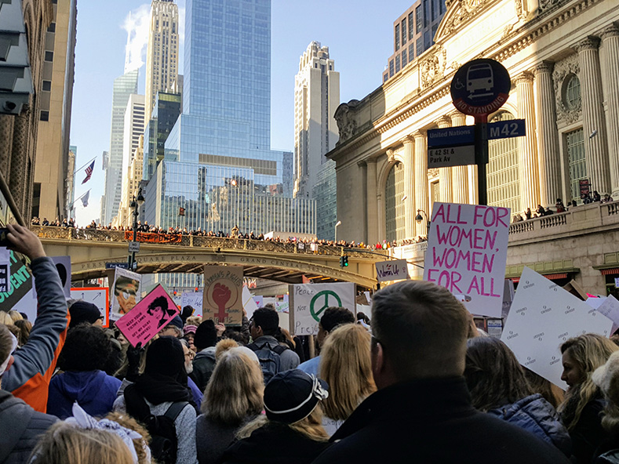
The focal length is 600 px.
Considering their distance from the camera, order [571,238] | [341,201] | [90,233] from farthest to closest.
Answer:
[341,201], [90,233], [571,238]

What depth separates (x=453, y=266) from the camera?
6673 mm

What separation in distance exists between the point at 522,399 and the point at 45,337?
2.74 metres

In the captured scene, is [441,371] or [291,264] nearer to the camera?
[441,371]

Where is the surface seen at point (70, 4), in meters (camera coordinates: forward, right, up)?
(48.36, -19.09, 18.21)

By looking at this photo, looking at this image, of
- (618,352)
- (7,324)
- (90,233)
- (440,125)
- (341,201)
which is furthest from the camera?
(341,201)

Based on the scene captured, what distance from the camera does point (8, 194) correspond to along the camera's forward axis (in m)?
17.8

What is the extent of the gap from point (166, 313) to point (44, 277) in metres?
4.05

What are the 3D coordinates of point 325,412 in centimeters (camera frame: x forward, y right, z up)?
(375, 10, -113)

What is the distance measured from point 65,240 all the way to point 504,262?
34018 millimetres

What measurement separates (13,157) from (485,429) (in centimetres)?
2127

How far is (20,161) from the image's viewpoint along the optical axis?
20.3 meters

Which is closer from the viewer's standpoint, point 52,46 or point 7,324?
point 7,324

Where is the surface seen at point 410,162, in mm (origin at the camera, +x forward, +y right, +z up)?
(48687, 8269, 5662)

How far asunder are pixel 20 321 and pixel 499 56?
1509 inches

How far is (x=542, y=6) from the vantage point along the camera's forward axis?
3551 cm

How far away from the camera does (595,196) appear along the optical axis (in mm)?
28761

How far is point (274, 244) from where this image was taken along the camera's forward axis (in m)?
44.7

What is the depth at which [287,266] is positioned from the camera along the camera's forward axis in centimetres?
4483

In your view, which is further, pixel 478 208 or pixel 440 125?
pixel 440 125

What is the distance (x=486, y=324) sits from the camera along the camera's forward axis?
10706 millimetres

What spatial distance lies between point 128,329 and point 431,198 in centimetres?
4138

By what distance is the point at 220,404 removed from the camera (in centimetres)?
392
